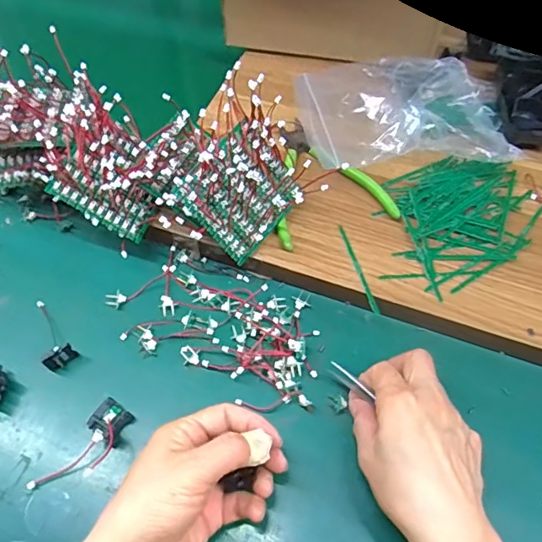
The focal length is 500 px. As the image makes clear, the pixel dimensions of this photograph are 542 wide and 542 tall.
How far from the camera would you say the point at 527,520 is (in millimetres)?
339

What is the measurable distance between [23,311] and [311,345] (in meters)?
0.244

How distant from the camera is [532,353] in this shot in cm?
39.3

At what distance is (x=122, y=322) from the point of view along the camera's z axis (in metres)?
0.415

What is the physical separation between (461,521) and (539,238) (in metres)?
0.249

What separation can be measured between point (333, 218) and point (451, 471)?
225 mm

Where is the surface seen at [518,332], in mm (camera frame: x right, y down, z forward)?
(186, 47, 380)

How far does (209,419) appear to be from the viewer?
32.4 centimetres

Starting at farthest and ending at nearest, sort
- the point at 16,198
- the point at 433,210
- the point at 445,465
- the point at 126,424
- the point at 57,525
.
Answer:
the point at 16,198 → the point at 433,210 → the point at 126,424 → the point at 57,525 → the point at 445,465

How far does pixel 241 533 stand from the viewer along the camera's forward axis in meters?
0.339

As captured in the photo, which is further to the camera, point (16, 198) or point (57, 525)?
point (16, 198)

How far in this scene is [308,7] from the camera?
540 millimetres

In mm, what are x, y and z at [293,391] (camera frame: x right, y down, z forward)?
(17, 91, 381)

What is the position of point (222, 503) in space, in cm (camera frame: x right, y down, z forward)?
(-3.1, 14.8, 32.1)

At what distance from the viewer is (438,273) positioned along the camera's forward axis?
406 millimetres

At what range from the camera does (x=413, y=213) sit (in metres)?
0.431

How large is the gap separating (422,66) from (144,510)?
455 millimetres

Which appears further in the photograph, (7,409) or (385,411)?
(7,409)

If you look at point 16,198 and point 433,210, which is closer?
point 433,210

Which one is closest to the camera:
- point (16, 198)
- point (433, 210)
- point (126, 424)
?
point (126, 424)

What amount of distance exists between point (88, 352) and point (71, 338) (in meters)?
0.019

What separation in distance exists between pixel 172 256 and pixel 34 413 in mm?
166

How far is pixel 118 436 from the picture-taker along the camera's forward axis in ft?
1.217
